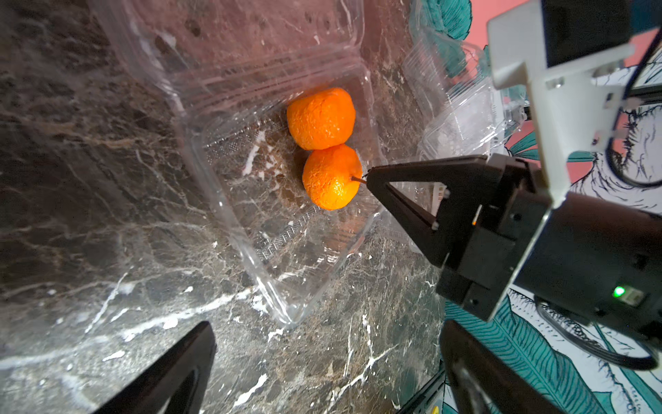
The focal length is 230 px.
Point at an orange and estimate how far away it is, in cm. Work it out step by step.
Position in the image: (322, 114)
Edge pixels: (289, 130), (355, 110)
Span in pixels = √((355 - 289)² + (130 - 110)²) = 69 px
True span ≈ 5.7 cm
Distance = focal length × true span / span in pixels = 230 × 5.7 / 69 = 19.0 cm
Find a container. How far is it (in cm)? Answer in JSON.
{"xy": [233, 58], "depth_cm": 17.2}
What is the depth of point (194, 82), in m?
0.153
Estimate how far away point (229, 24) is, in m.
0.168
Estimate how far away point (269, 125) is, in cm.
19.8
